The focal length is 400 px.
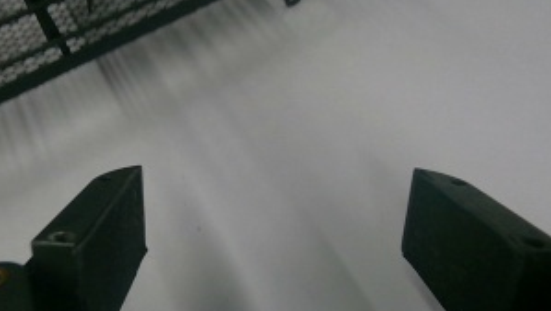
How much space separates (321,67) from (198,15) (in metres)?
0.07

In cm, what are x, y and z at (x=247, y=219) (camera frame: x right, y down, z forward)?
(-1.0, 2.3, 14.0)

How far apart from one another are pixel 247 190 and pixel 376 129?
0.06 metres

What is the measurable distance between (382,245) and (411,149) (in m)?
0.04

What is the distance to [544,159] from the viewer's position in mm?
152

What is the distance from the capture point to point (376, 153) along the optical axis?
153mm

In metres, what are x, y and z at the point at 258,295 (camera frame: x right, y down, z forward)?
(-0.006, 0.045, 0.127)

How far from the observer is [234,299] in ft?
0.41

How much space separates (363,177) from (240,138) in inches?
1.90

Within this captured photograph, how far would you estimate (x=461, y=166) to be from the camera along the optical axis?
15.1cm

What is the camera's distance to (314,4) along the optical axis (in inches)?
7.62

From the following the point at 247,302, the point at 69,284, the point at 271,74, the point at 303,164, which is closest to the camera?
the point at 69,284

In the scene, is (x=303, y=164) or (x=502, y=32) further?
(x=502, y=32)

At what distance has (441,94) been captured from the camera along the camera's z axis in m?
0.17

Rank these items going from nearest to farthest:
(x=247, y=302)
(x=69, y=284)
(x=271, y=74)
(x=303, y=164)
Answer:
(x=69, y=284)
(x=247, y=302)
(x=303, y=164)
(x=271, y=74)

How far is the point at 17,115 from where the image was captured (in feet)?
0.53

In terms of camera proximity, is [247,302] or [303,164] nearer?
[247,302]

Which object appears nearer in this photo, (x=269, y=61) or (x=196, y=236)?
(x=196, y=236)

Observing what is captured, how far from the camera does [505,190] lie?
0.15 metres

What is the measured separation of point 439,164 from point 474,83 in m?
0.04

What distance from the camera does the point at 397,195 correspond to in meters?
0.14

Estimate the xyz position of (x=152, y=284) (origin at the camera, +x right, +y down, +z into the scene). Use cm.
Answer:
(-4.1, 4.3, 12.8)

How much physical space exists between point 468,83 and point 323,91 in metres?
0.06
